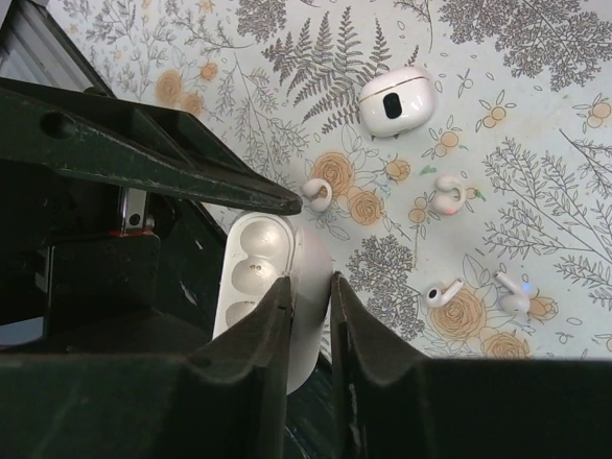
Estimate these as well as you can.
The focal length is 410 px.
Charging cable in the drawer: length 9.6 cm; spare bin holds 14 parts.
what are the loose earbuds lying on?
the plant-patterned surface

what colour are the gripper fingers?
The gripper fingers are black.

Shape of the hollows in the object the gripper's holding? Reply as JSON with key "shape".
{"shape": "round"}

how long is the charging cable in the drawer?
9.6 cm

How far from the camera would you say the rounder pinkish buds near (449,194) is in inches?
11.8

